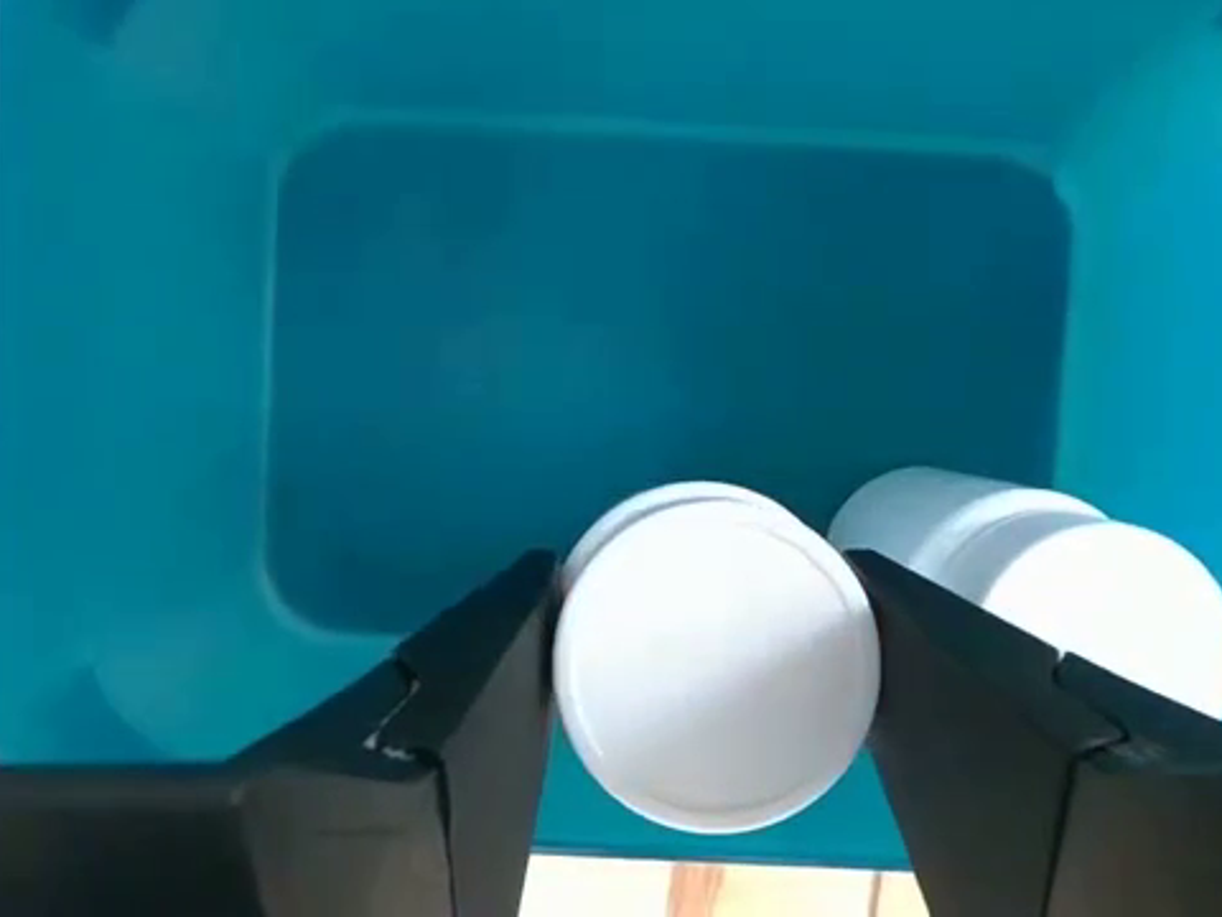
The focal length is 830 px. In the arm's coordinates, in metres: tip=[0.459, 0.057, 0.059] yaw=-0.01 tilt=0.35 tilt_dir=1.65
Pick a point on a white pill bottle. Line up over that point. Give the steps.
White pill bottle: pixel (716, 658)
Going straight down, the gripper lands at: (720, 592)
Offset right in the image ~ -0.001 m
Offset up in the image ~ -0.003 m
Image right, in the arm's axes = (cos(yaw), sin(yaw)) = (cos(-0.01), sin(-0.01)) = (1.000, -0.010)
Image up, in the arm's axes = (-sin(yaw), cos(yaw)) = (0.010, 1.000)
Move = offset right * image right + offset up * image up = -0.001 * (1.000, -0.010) + (-0.003) * (0.010, 1.000) = (-0.001, -0.003) m
New position = tip + move = (0.459, 0.057) + (-0.001, -0.003) = (0.458, 0.054) m
Distance to move = sqrt((-0.001)**2 + (-0.003)**2) = 0.003 m
Lined up to begin with (within 0.02 m)? 0.003 < 0.02, so yes
